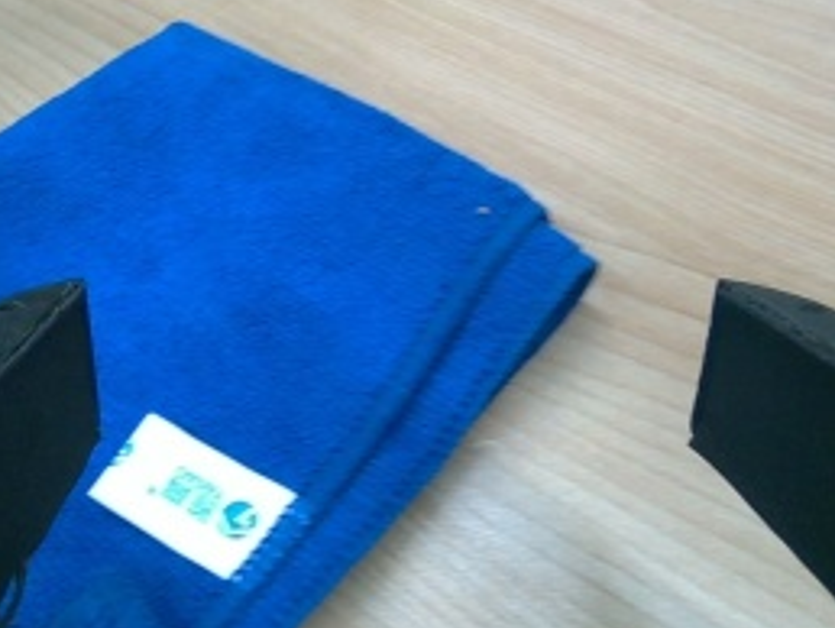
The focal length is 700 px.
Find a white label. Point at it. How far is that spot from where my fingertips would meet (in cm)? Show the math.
Where the fingertips would meet: at (390, 318), depth ≈ 11.2 cm
White label: at (176, 487), depth ≈ 14.2 cm
Ahead = object depth - fingertip depth = 14.2 - 11.2 = 3.0 cm
Right of the fingertips ≈ -4.1 cm
Down from the fingertips ≈ 3.6 cm
Distance = √(ahead² + right² + down²) = √(3.0² + (-4.1)² + 3.6²) = 6.2 cm
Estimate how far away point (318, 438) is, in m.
0.146
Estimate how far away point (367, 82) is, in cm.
23.0
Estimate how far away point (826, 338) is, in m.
0.074
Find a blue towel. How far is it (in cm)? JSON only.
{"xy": [334, 280], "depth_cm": 16.5}
